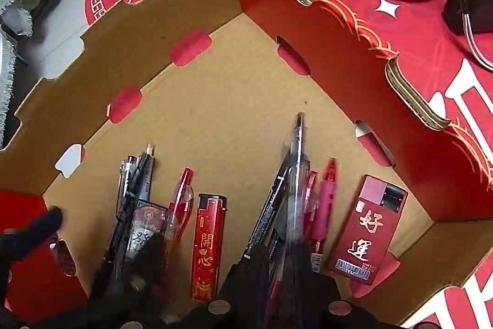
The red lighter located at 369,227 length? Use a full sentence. The physical length of the red lighter located at 369,227 comes to roughly 67 millimetres.
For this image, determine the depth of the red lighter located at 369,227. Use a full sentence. In camera coordinates, the red lighter located at 369,227 has a depth of 179 millimetres.
